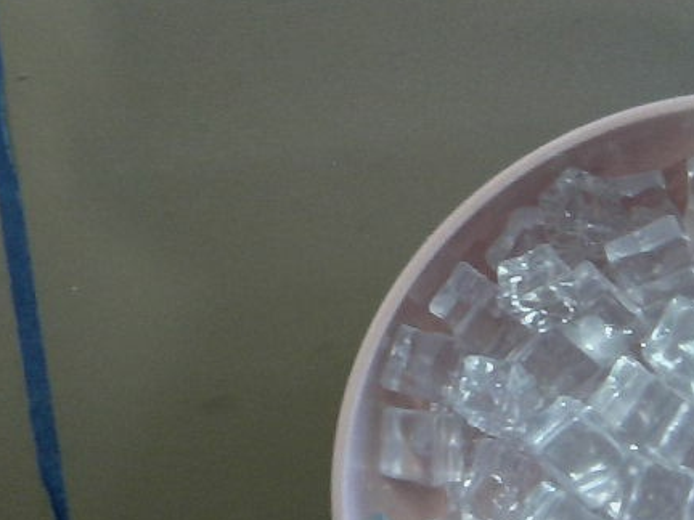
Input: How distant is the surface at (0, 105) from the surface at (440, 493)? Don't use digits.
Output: two hundred sixteen millimetres
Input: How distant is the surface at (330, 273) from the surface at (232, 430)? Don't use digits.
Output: seventy-three millimetres
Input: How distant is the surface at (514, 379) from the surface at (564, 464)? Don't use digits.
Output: thirty millimetres
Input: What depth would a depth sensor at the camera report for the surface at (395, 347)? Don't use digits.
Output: two hundred thirty-four millimetres
